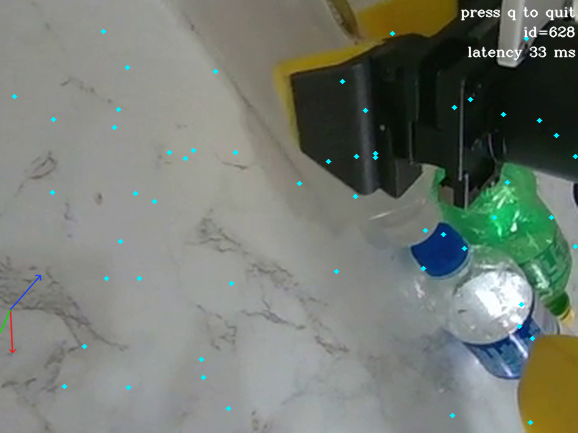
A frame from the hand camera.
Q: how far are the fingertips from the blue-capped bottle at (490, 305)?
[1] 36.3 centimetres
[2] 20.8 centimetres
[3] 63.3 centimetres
[1]
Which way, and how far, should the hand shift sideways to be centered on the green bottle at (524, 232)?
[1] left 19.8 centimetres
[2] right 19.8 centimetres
[2]
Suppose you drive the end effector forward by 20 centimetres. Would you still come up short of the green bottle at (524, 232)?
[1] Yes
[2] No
[1]
